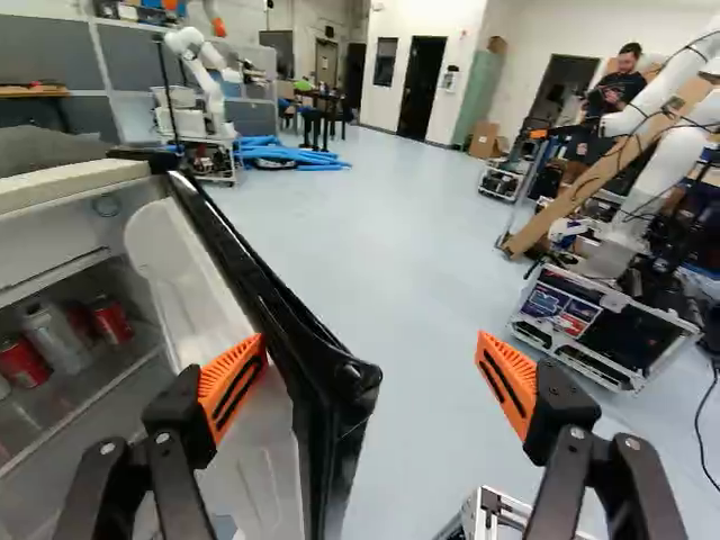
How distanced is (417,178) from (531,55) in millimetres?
4024

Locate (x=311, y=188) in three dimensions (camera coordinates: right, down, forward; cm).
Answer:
(-64.1, -99.7, 281.9)

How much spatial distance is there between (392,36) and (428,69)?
4.158ft

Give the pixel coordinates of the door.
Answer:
(268, 294)

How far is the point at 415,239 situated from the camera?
2160 mm

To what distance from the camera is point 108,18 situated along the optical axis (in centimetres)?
203.3

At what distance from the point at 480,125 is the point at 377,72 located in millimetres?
3293

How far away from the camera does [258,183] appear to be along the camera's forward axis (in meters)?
2.71

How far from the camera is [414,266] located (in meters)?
1.81

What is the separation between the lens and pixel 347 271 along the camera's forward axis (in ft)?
5.35

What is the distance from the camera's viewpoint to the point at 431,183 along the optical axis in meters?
3.64

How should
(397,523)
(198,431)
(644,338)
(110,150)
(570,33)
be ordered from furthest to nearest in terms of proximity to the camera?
(570,33) → (644,338) → (397,523) → (110,150) → (198,431)

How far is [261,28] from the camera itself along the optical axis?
21.405ft

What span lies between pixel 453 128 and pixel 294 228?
5.29m

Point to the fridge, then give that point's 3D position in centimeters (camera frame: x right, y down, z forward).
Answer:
(70, 186), at (-35.9, -11.6, 30.5)

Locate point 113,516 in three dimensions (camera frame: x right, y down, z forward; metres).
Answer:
(-0.086, 0.078, 0.084)

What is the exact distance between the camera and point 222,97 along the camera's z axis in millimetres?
2315

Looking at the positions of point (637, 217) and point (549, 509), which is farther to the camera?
point (637, 217)

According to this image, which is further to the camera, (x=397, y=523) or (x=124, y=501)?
(x=397, y=523)
